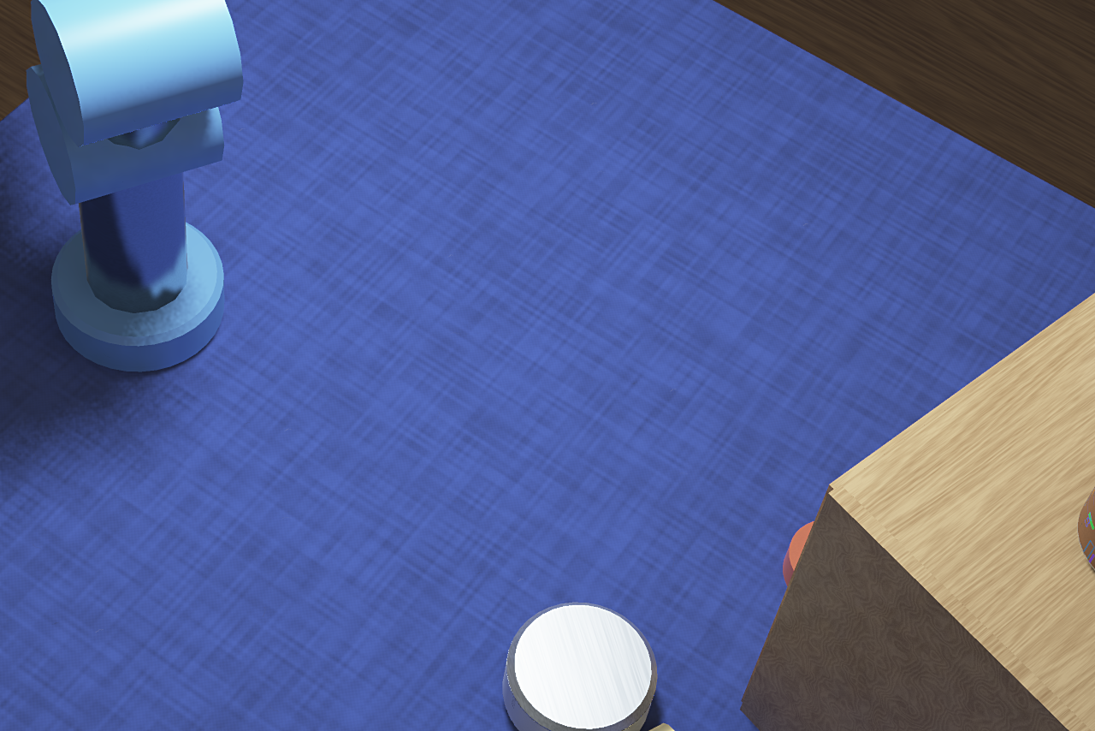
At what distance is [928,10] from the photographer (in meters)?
2.715

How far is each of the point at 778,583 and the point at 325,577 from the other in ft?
0.886

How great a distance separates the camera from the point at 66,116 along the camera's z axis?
110.4cm

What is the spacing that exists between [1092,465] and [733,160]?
47.1 centimetres

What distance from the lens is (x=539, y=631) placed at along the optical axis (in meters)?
1.185

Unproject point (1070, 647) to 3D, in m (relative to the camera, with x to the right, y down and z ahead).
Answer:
(0.245, 0.132, 0.984)

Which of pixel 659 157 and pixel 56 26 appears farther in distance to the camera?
pixel 659 157

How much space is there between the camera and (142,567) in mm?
1220

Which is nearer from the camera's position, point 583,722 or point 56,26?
point 56,26

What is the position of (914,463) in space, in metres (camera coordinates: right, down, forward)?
(0.181, 0.048, 1.036)

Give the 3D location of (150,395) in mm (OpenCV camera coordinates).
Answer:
(-243, 18, 1290)

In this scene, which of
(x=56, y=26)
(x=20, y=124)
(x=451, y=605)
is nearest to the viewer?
(x=56, y=26)

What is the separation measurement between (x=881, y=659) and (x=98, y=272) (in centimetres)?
52.2

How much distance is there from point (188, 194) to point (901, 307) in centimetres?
47.6

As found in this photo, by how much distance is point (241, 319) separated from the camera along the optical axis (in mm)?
1330

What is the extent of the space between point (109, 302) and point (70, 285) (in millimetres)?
29

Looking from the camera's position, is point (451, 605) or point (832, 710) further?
point (451, 605)

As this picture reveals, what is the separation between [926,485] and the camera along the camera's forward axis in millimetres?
1029

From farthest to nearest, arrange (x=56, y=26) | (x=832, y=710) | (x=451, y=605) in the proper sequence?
1. (x=451, y=605)
2. (x=832, y=710)
3. (x=56, y=26)

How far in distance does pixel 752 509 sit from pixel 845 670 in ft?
0.695

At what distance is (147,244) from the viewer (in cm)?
123.1

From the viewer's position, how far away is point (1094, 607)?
999 millimetres

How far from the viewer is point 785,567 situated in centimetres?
125.8
